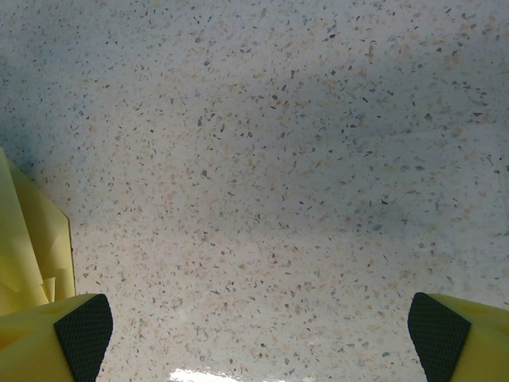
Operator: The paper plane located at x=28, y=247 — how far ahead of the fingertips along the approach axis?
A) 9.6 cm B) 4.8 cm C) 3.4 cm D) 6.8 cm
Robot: A)
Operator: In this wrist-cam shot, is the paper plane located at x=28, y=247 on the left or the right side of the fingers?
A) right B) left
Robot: B)
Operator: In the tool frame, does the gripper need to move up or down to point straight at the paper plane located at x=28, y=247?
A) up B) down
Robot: B)
